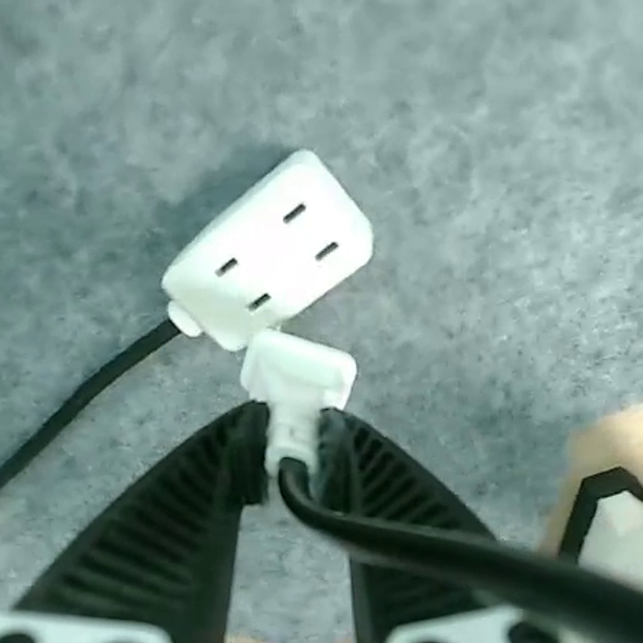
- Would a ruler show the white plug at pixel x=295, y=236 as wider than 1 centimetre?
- yes
